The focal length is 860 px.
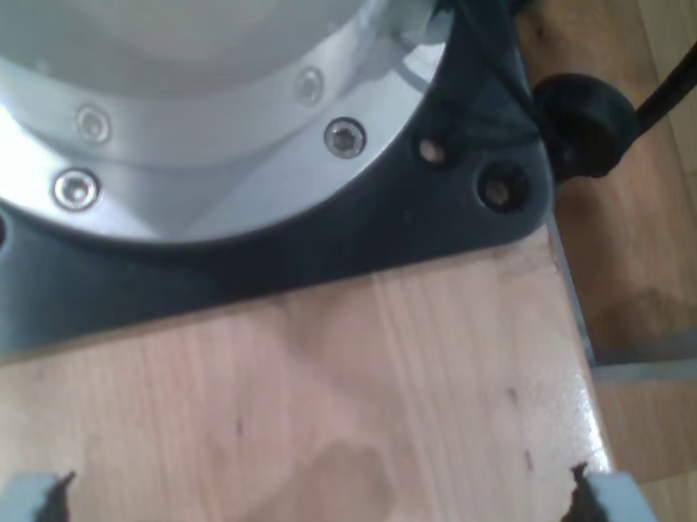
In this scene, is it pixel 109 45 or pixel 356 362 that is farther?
pixel 356 362

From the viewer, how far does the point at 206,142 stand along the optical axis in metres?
0.120

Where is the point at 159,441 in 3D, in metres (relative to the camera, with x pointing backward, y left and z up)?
(-0.177, 0.039, -0.037)

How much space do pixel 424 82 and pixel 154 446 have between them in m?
0.093

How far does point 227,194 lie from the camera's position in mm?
148

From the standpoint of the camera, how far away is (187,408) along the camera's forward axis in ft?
0.587

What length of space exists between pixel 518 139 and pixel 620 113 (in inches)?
0.86

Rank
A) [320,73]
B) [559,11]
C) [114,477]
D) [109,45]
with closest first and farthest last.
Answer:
[109,45]
[320,73]
[114,477]
[559,11]

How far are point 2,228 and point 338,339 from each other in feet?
0.234

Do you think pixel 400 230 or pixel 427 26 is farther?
pixel 400 230

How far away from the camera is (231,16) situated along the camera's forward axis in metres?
0.086

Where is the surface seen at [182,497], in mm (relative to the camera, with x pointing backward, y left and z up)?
(-176, 34, -48)

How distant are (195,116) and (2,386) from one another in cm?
9.3

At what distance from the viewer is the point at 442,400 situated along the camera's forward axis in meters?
0.187

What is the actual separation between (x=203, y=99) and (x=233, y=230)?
6.2 cm

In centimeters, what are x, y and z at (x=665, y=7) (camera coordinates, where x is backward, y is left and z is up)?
(-99.8, -36.3, 29.1)

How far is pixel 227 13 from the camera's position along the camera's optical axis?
8.5cm

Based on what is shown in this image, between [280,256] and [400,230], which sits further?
[400,230]

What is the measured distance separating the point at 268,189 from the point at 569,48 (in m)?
0.893

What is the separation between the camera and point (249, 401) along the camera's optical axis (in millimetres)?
181

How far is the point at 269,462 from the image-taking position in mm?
180

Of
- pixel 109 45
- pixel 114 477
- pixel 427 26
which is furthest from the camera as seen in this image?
pixel 114 477

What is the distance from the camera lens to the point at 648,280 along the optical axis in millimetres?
925
